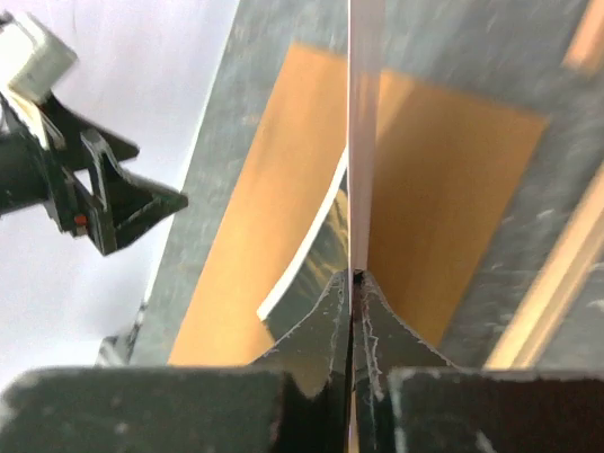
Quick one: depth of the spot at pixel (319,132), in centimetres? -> Its depth is about 47.7 centimetres.
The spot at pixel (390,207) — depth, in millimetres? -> The depth is 400 millimetres.
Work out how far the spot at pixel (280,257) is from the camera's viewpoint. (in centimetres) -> About 49.3 centimetres.
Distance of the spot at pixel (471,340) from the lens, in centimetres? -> That's 33.4 centimetres.
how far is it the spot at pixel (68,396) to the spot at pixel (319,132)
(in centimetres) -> I'd say 45.5 centimetres.
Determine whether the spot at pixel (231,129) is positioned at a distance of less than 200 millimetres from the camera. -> Nope
